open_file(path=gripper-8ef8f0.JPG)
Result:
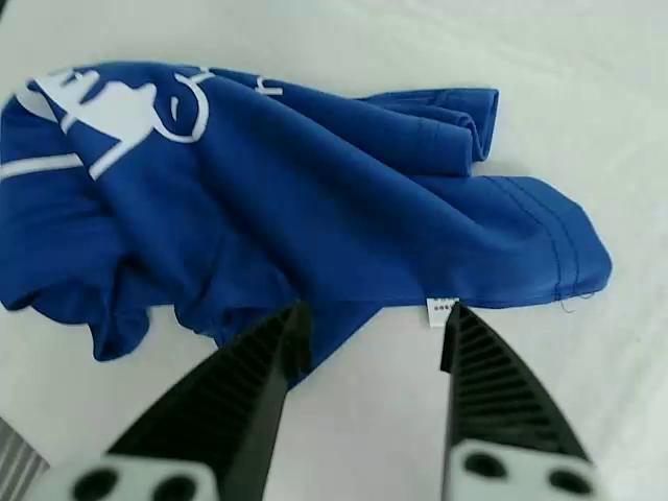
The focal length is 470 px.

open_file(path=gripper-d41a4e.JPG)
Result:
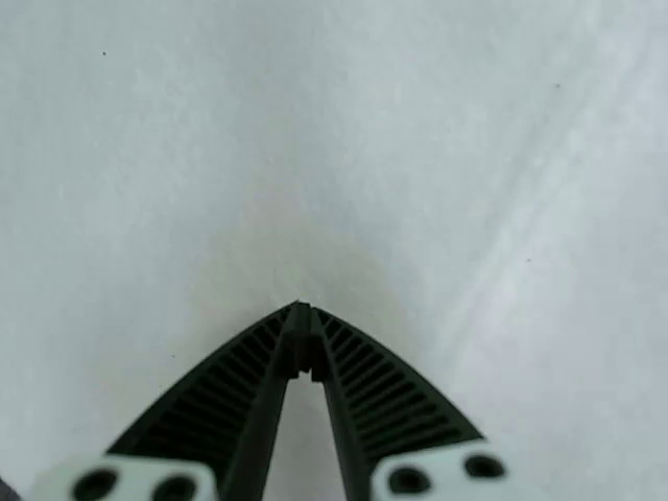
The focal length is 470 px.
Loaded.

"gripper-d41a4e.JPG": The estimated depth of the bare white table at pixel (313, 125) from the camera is 15.6 cm.
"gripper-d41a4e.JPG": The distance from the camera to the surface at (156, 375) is 16.6 cm.
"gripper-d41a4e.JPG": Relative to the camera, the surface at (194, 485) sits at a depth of 7.1 cm.
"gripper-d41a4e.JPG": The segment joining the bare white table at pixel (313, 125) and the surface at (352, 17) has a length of 3.8 cm.
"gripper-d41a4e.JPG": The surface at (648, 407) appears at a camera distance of 11.7 cm.
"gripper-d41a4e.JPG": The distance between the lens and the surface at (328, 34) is 15.8 cm.
